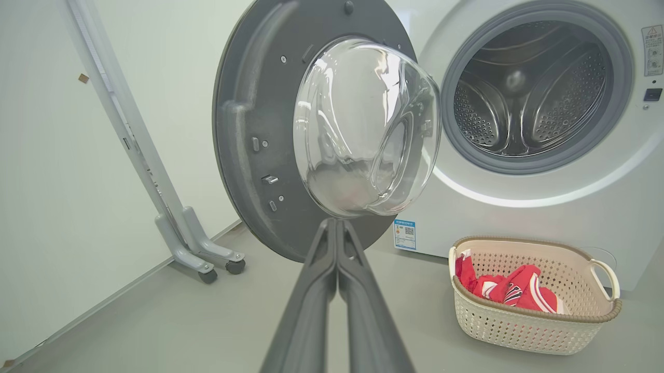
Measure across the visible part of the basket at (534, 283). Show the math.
Physical size ≈ 24.8 cm
Opposite edges: (528, 350), (539, 241)
Size in the image = √((539 - 528)² + (350 - 241)²) = 110 px
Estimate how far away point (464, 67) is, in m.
0.55
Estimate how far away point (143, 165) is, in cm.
76.6
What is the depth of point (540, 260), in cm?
60.5
